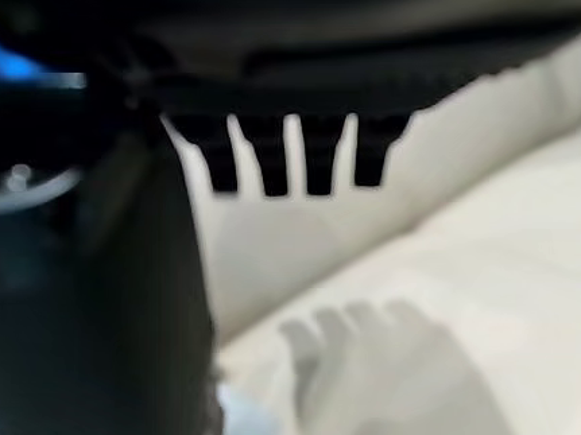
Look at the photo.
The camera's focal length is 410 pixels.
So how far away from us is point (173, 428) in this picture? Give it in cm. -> 8.9 centimetres
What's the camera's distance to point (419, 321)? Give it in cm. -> 22.4 centimetres
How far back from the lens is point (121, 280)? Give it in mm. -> 68 millimetres
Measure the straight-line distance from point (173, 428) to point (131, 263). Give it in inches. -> 1.7 inches
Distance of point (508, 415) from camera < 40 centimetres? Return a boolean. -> true
